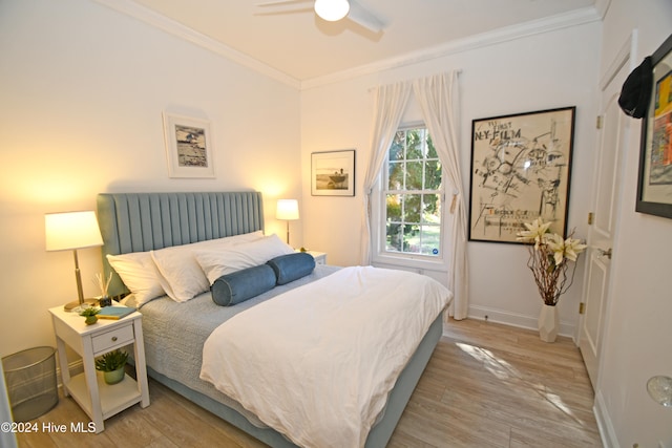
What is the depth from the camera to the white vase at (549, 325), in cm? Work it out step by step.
Edges: (551, 305), (546, 342)
Real size across the line of sight ≈ 33.9 cm
Size in the image = √((551 - 546)² + (342 - 305)²) = 37 px
Focal length ≈ 300 px
Depth = focal length × real size / size in the image = 300 × 33.9 / 37 = 274.9 cm
